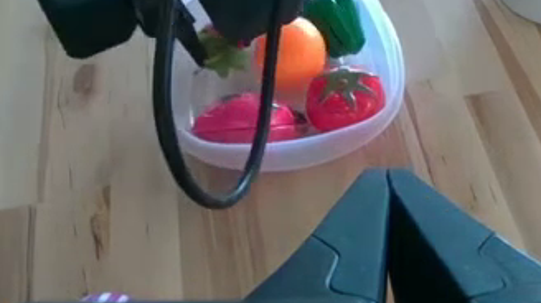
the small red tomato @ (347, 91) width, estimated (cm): 5.8
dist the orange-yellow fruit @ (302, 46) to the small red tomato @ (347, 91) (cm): 4.4
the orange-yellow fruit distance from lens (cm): 37.4
